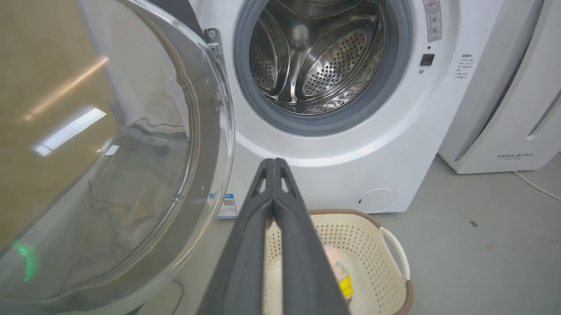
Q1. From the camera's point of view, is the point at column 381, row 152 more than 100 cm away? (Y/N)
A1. N

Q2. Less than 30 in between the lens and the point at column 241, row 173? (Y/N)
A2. Y

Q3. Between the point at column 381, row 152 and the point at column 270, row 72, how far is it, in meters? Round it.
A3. ~0.48 m

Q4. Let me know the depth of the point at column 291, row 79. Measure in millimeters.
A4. ~804 mm

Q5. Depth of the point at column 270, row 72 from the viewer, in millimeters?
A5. ~774 mm

